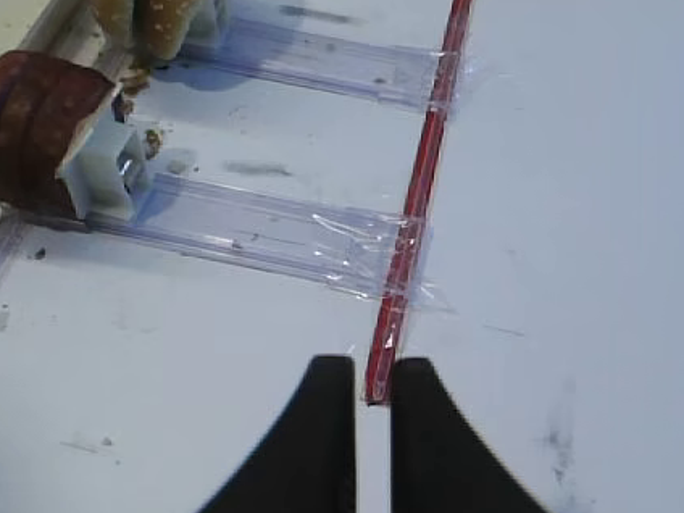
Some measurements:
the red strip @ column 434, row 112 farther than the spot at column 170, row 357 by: 0.072m
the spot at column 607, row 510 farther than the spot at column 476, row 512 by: 0.205m
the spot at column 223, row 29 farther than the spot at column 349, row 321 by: 0.078m
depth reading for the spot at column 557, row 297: 0.329m
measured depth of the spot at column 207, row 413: 0.300m
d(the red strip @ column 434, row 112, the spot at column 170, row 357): 0.172m
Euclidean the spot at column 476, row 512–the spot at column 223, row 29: 0.358m
